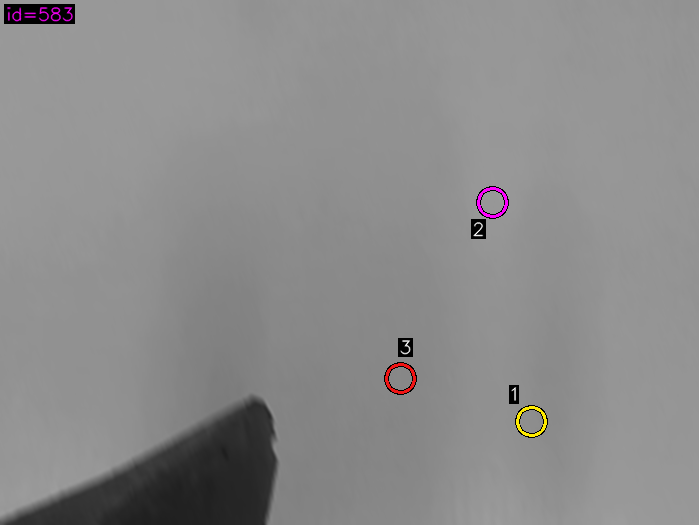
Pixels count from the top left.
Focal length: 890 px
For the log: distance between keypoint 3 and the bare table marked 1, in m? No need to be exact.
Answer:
around 0.05 m
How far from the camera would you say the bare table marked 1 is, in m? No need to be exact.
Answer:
around 0.34 m
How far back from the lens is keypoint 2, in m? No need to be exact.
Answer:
around 0.36 m
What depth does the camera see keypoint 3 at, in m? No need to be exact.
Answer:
around 0.33 m
